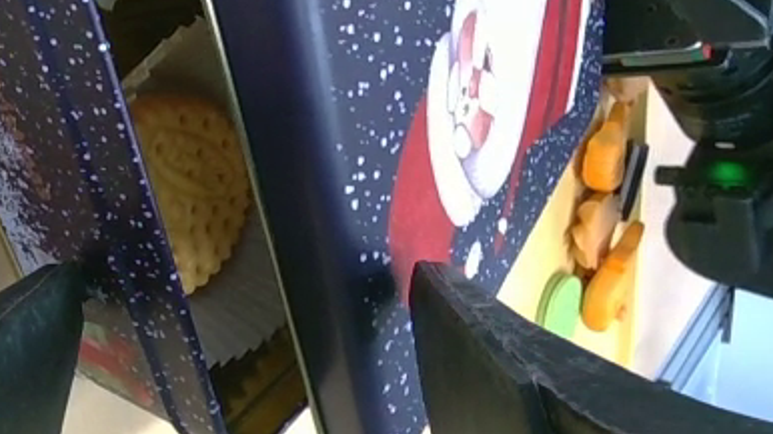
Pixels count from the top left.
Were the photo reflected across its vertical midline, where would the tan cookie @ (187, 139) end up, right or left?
right
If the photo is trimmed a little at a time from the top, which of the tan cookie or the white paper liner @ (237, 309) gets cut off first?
the tan cookie
